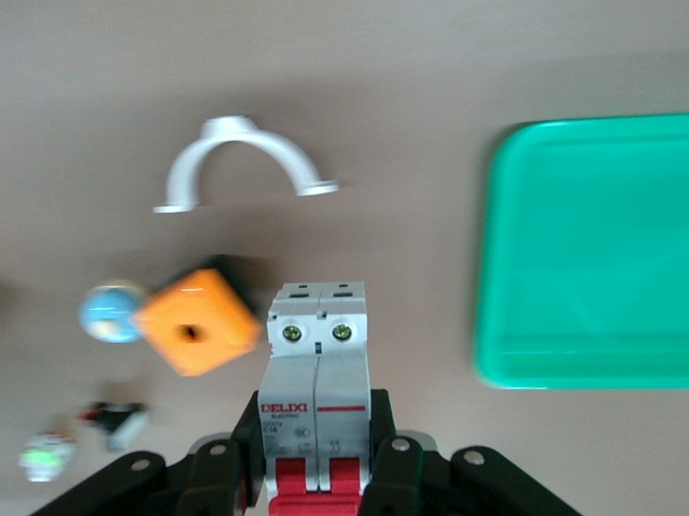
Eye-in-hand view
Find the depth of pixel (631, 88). 31.7 cm or so.
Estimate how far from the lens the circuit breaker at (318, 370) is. Roughly 14.1 cm from the viewpoint.
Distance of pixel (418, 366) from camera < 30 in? yes
